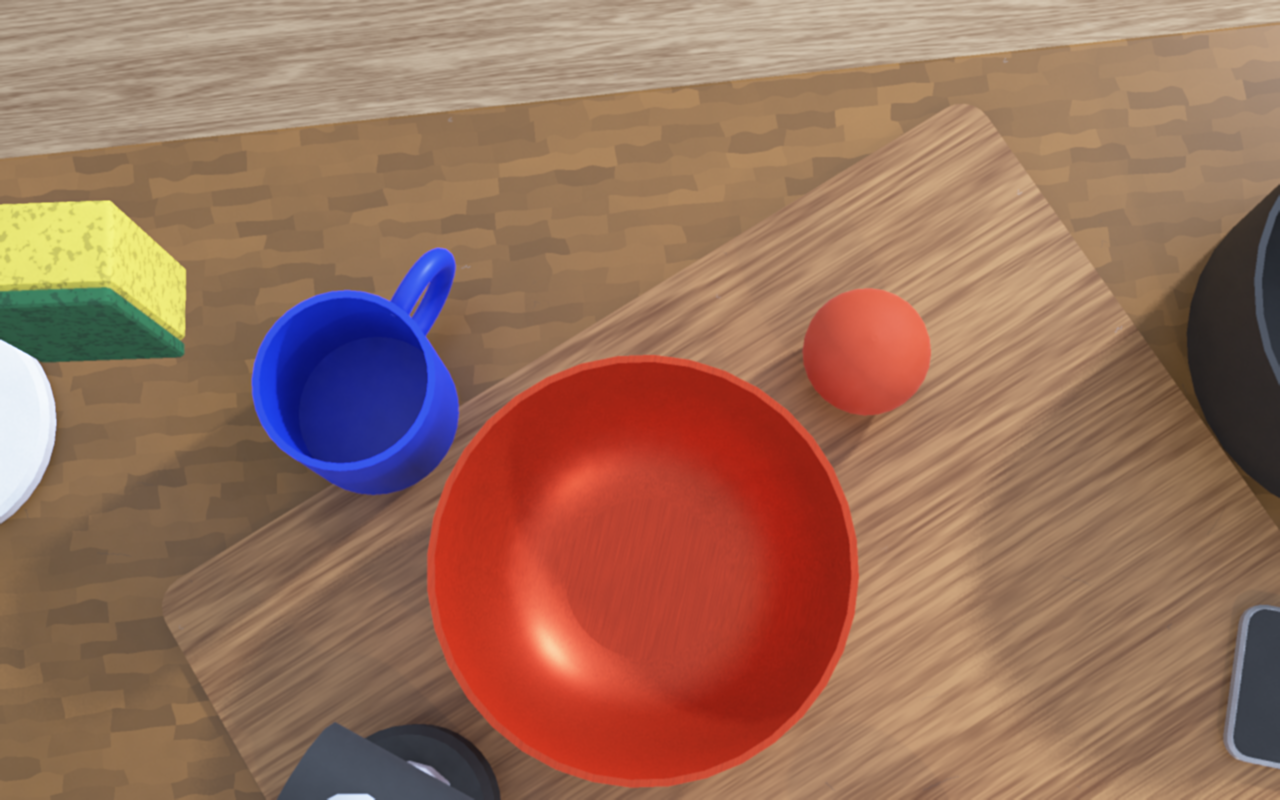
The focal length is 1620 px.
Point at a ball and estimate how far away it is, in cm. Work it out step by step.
Location: (866, 351)
Edge pixels: (831, 404), (901, 299)
Span in pixels = √((901 - 831)² + (404 - 299)²) = 126 px
Physical span ≈ 5.5 cm
Depth = focal length · physical span / span in pixels = 1620 · 5.5 / 126 = 70.7 cm
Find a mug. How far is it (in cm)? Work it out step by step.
Location: (362, 383)
Edge pixels: (352, 291), (358, 492)
Span in pixels = √((358 - 352)² + (492 - 291)²) = 201 px
Physical span ≈ 9.0 cm
Depth = focal length · physical span / span in pixels = 1620 · 9.0 / 201 = 72.5 cm
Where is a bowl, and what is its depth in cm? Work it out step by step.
Location: (642, 571)
Edge pixels: (636, 355), (650, 786)
Span in pixels = √((650 - 636)² + (786 - 355)²) = 431 px
Physical span ≈ 17.7 cm
Depth = focal length · physical span / span in pixels = 1620 · 17.7 / 431 = 66.5 cm
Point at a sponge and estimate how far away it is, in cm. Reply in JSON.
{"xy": [87, 285], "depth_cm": 54.2}
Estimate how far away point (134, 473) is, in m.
0.748
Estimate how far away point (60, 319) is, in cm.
55.9
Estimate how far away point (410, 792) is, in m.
0.576
